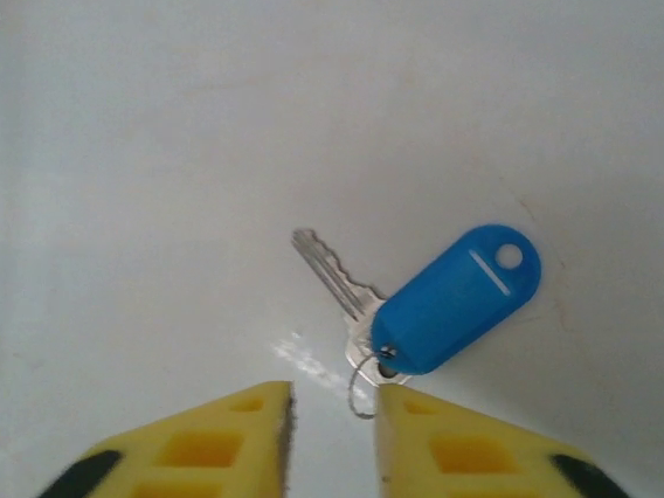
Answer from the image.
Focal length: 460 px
Query: Please tell me the depth of the tabletop near <132, 135> as seen from the camera. No need to be exact. Tell me briefly.
Result: Roughly 174 mm from the viewpoint.
Query: how far behind point <546, 281>, depth-wise, is point <102, 35>? No need to be exact. Tell me briefly.
Result: Around 71 mm deeper.
Query: Tell me which of point <208, 427> and point <371, 18> is more distant from the lens. Answer in a sentence.
Result: That would be point <371, 18>.
Query: What's the camera's distance to point <302, 283>? No need to be exact. Answer in a sentence.
Result: The depth is 141 mm.
